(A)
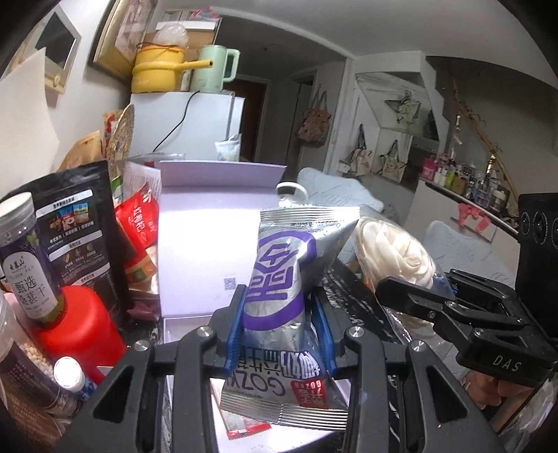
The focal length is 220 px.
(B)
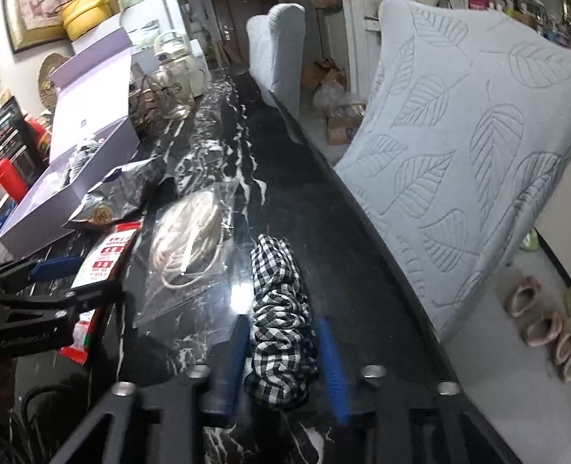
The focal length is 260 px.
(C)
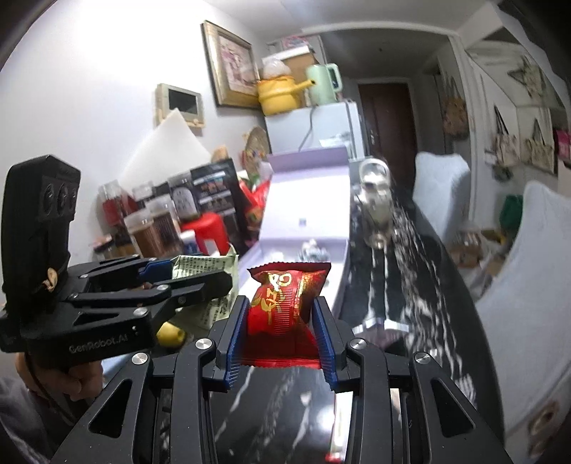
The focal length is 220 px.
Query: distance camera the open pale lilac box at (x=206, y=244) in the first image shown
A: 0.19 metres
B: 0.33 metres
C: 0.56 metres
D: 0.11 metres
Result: B
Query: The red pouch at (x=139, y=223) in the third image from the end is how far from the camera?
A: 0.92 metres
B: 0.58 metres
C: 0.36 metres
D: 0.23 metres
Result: C
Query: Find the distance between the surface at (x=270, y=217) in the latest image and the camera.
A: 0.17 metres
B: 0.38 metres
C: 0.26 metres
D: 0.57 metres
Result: D
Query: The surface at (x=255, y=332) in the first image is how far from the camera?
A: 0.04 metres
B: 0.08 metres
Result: B
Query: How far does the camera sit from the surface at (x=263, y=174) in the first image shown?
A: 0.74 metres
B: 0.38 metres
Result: B
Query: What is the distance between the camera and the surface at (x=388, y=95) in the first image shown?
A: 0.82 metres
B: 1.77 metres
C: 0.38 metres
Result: B
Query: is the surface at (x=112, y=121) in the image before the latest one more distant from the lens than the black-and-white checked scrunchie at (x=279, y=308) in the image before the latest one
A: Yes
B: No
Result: A
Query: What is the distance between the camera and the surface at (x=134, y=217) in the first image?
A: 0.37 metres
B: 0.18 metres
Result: A
